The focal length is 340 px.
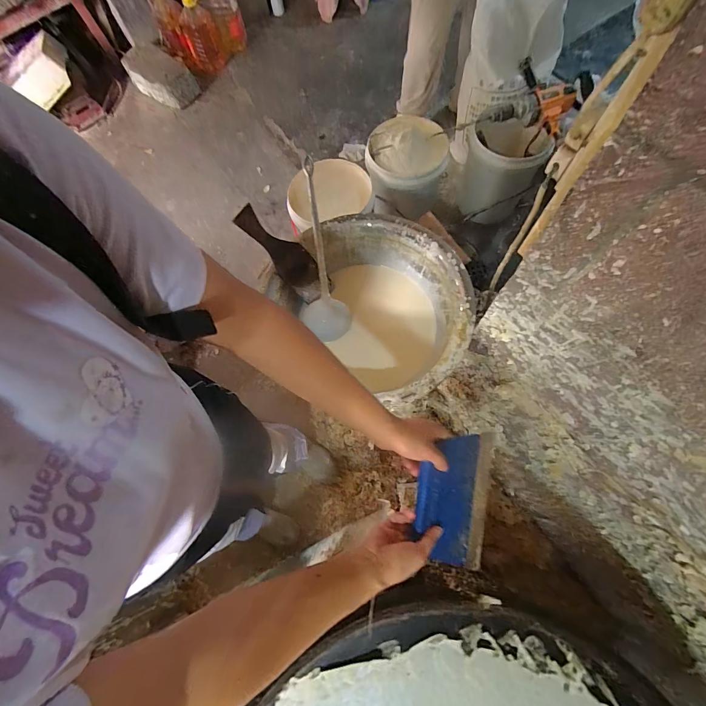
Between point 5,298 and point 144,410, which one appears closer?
point 5,298

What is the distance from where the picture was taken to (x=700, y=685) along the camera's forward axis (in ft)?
2.16

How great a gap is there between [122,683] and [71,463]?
16.4 cm

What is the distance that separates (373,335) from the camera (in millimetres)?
791

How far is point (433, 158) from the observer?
4.083ft

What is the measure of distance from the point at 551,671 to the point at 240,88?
7.974 ft

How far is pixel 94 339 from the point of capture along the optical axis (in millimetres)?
206

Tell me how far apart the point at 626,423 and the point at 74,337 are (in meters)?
0.58

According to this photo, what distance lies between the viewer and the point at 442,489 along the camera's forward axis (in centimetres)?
46.5

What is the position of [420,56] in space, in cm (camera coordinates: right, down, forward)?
(32.0, -141.5, 161.7)

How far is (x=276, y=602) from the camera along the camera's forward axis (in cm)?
32.4

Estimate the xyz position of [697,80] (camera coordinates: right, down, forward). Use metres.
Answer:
(0.211, -0.167, 0.208)

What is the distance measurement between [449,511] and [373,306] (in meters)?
0.46

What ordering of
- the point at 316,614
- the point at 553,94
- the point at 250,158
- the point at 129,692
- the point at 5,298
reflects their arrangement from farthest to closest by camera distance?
1. the point at 250,158
2. the point at 553,94
3. the point at 316,614
4. the point at 129,692
5. the point at 5,298

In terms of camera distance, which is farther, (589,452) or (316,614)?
(589,452)

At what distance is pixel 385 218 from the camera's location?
75.0cm

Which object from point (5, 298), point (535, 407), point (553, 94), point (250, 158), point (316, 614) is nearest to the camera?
point (5, 298)

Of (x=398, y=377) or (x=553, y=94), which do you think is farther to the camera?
(x=553, y=94)

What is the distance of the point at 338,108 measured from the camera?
1751 mm

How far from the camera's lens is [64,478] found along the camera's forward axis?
7.88 inches

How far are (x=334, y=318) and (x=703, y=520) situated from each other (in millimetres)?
649

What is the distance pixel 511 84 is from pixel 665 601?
1.59m

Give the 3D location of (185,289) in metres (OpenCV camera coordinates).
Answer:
(-0.134, -0.051, 0.271)
